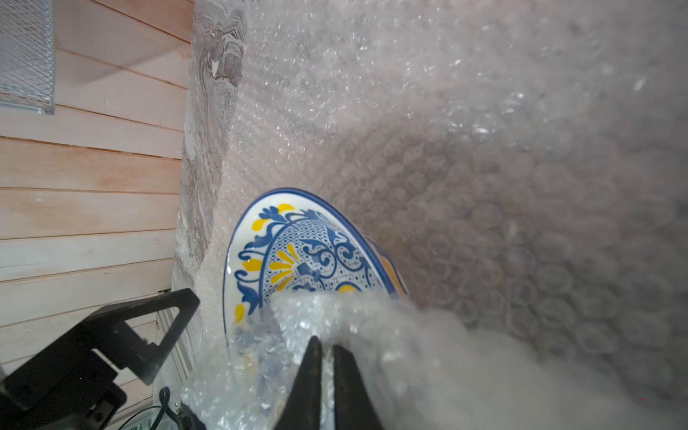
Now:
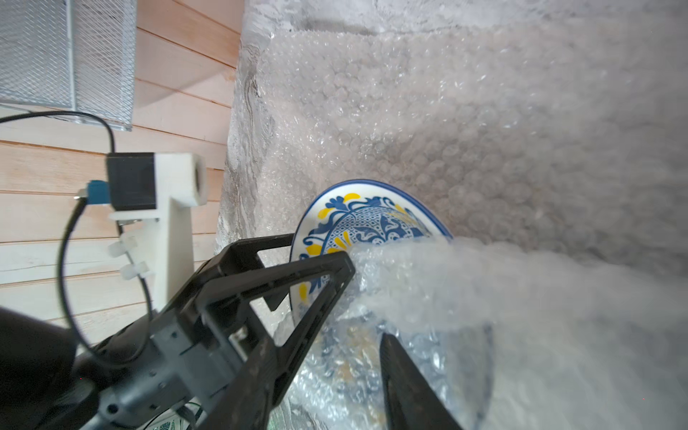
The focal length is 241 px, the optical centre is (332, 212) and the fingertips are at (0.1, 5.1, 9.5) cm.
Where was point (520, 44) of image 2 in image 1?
[507, 20]
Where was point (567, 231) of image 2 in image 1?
[539, 269]
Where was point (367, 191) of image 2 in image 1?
[300, 203]
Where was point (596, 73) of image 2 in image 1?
[600, 69]
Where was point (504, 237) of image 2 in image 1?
[466, 266]
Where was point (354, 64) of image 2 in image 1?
[314, 35]
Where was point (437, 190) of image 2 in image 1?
[395, 200]
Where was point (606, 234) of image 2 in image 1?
[584, 279]
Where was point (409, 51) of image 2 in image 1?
[376, 19]
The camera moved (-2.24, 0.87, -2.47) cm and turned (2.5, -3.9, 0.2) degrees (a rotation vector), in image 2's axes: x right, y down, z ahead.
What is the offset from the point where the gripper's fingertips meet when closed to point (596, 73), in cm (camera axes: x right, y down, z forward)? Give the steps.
Match in image 1: (600, 69)
Lens distortion: small, but non-square pixels can throw off triangulation
Depth ≈ 9.8 cm
Right of the camera ≈ 10.8 cm
Down from the camera ≈ -5.3 cm
From the fingertips = (right, down, depth) − fingertips = (10.8, -5.3, 9.8) − (0.1, 5.1, 9.5) = (10.7, -10.4, 0.3) cm
If I closed now, would that point be between the fingertips? no
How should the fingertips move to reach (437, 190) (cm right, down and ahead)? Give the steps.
Match in image 1: (395, 200)
Lens distortion: small
Without the rotation = (395, 200) rotated by (-2.5, 3.9, -0.2) degrees = (413, 210)
Shift in x = 413 − 437 = -24 px
Pixels from centre = 413 − 332 = 81 px
Depth = (focal length × move right − pixels from centre × move ahead) ÷ shift = (241 × (-2.24) − 81 × (-2.47)) ÷ (-24) = (-539.84 − (-200.07)) ÷ (-24) = -339.77 ÷ (-24) = 14.2 cm
Right of the camera = (x − centre x) × depth ÷ focal length = (437 − 332) × 14.2 ÷ 241 = 6.2 cm
Down from the camera = (y − centre y) × depth ÷ focal length = (190 − 212) × 14.2 ÷ 241 = -1.3 cm
From the fingertips = (right, down, depth) − fingertips = (6.2, -1.3, 14.2) − (0.1, 5.1, 9.5) = (6.1, -6.4, 4.7) cm
If I closed now, would that point be between the fingertips? no
